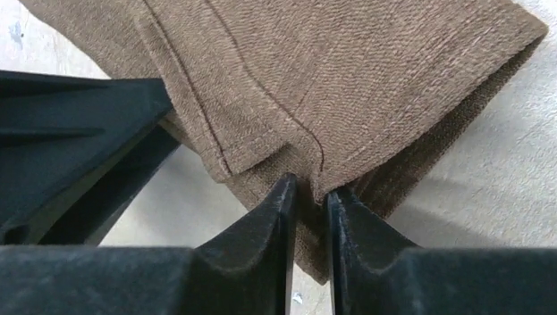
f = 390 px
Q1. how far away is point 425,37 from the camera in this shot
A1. 0.099 meters.

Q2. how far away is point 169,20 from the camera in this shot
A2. 0.163 meters.

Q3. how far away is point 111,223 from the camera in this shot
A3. 0.175 meters.

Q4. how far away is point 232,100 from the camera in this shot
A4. 0.150 meters.

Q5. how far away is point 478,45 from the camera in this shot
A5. 0.090 meters.

